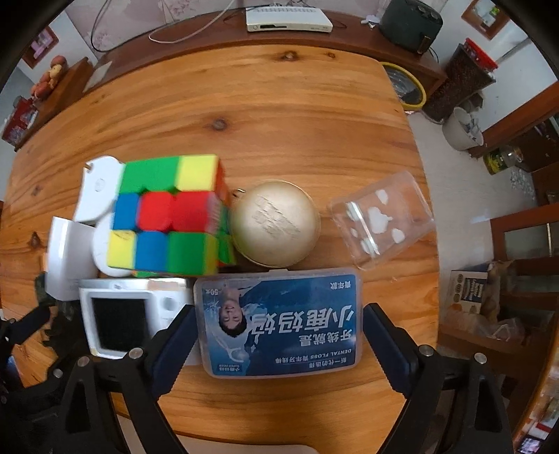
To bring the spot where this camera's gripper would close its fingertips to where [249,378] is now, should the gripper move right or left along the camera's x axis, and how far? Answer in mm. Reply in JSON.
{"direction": "left", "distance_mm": 19}

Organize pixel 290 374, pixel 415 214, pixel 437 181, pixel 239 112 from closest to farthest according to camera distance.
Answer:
pixel 290 374, pixel 415 214, pixel 239 112, pixel 437 181

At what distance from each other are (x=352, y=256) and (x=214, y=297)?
9.1cm

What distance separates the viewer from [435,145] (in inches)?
34.70

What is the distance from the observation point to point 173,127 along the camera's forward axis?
0.458ft

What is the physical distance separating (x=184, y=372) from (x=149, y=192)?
123 millimetres

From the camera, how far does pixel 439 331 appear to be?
1.816 ft

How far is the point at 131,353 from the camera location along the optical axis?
0.062m

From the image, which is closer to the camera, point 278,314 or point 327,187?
point 278,314

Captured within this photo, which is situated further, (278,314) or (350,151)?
(350,151)

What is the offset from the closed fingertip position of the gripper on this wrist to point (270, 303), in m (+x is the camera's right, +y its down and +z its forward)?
(-0.007, -0.009, -0.027)

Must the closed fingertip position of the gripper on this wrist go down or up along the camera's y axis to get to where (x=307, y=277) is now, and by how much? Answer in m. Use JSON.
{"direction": "up", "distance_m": 0.022}

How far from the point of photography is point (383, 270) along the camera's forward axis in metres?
0.141

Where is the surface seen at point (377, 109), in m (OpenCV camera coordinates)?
(0.086, -0.126, 0.154)

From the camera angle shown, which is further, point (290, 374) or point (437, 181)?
point (437, 181)

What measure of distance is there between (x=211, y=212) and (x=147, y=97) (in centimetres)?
17.4

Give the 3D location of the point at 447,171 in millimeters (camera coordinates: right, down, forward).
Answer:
(903, -411, 874)

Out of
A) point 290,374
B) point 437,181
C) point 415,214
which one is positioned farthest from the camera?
point 437,181

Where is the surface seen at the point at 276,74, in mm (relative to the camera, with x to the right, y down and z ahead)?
(-6, -158, 150)

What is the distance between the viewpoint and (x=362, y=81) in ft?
0.512

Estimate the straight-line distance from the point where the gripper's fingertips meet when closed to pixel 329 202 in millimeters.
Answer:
74

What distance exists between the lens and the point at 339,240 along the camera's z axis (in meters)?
0.140

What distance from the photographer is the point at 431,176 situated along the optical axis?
0.863 metres

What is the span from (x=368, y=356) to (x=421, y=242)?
97 mm

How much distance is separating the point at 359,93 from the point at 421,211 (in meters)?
0.125

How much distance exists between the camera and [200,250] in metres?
0.081

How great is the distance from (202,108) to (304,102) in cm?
8.5
